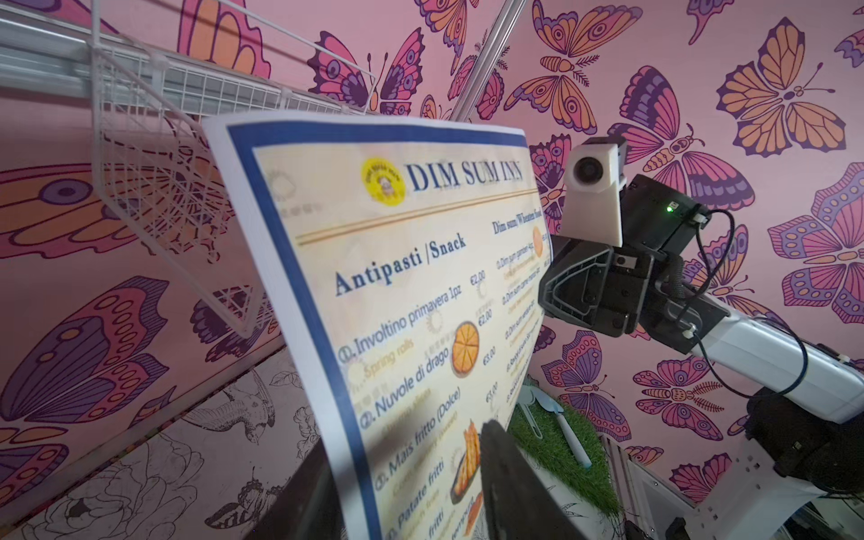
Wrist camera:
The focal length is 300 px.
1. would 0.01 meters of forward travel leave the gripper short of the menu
Yes
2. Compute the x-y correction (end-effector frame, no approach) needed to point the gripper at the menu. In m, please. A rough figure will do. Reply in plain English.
Just 0.01 meters left and 0.06 meters up.
